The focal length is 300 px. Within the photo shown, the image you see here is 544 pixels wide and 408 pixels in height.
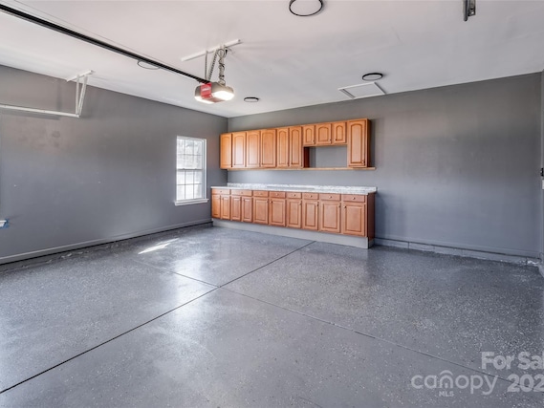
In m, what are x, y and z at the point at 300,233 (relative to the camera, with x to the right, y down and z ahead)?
(0.58, 0.60, 5.93)

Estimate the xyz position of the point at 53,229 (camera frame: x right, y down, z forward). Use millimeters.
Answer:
(-3301, 389, 4482)

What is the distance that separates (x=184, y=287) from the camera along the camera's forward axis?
3.35 m

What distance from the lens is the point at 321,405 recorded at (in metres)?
1.65

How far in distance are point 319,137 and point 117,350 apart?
4.75 meters

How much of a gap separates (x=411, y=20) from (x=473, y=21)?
58cm

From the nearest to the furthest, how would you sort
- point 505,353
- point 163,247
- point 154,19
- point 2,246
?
1. point 505,353
2. point 154,19
3. point 2,246
4. point 163,247

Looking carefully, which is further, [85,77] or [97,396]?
[85,77]

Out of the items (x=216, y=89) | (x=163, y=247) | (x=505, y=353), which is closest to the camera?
(x=505, y=353)

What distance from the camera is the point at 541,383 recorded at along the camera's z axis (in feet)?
5.87

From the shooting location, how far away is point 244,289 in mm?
3263

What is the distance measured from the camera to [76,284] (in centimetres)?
345

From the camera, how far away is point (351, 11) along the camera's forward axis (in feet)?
8.41

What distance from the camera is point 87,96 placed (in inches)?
188

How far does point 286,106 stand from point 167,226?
355 centimetres

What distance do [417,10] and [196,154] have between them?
17.3 feet

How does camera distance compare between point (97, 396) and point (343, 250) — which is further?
point (343, 250)

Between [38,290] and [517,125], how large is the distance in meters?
6.50

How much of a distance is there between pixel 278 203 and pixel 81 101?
3.74 metres

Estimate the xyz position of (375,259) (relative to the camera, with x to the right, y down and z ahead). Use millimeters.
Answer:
(1572, 843, 4475)

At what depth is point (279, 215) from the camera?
608 cm

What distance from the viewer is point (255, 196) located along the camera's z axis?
20.9 ft

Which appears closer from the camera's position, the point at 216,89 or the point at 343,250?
the point at 216,89
